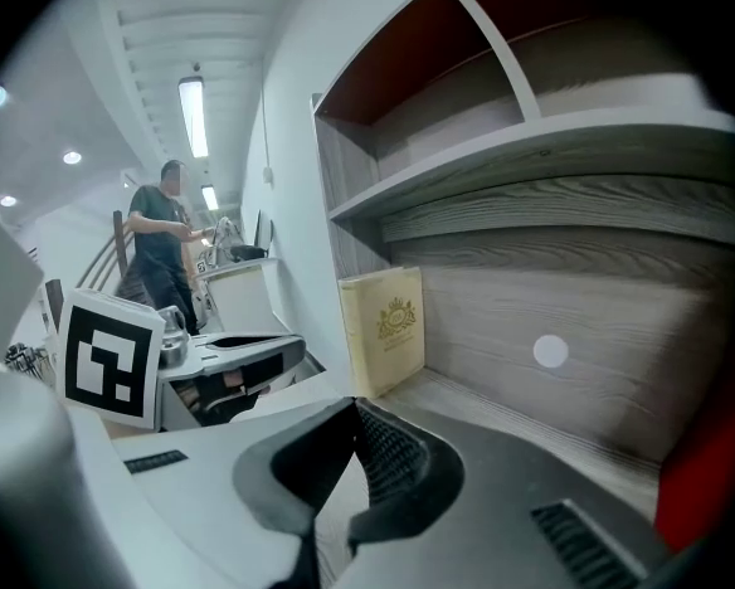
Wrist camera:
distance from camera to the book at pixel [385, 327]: 31cm
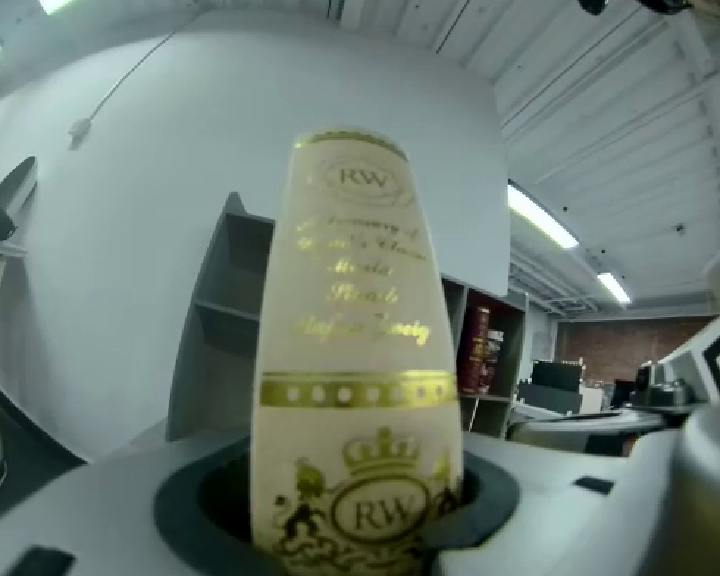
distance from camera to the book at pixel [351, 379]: 5cm
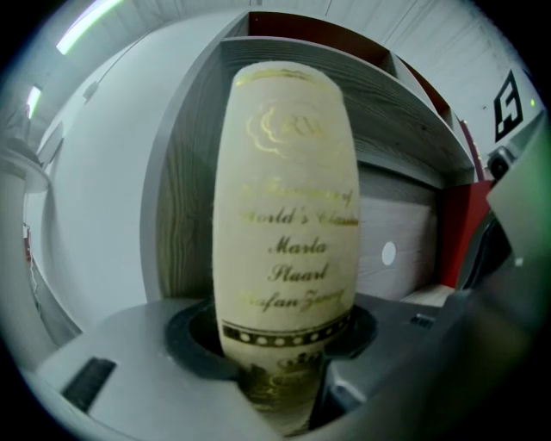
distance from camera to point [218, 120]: 10cm
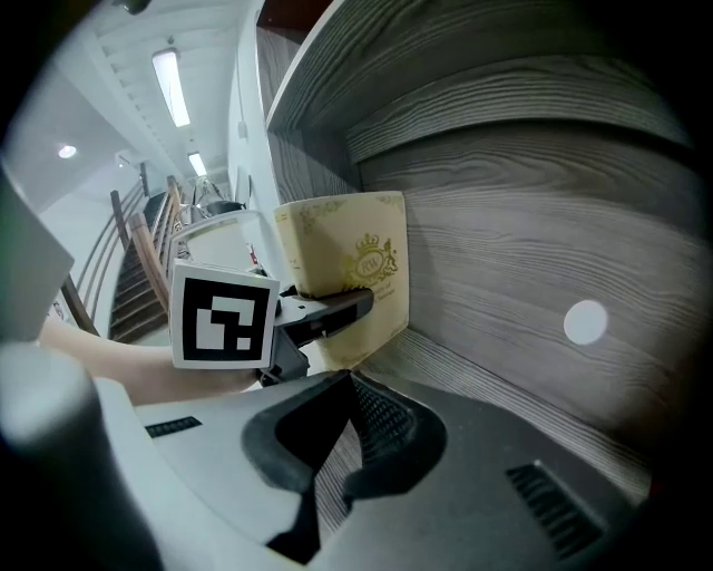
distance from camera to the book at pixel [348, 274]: 18cm
